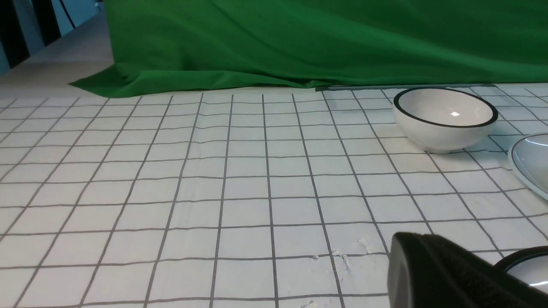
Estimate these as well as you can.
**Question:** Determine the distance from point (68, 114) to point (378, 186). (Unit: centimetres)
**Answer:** The real-world distance between point (68, 114) and point (378, 186) is approximately 44.9 centimetres.

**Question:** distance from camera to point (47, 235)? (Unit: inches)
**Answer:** From the lens, point (47, 235) is about 13.7 inches away.

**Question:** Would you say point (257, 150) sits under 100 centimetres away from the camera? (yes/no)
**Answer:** Yes.

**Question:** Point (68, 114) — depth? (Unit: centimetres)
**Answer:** In this image, the depth of point (68, 114) is roughly 56.6 centimetres.

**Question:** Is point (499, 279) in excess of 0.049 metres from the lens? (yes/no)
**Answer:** Yes.

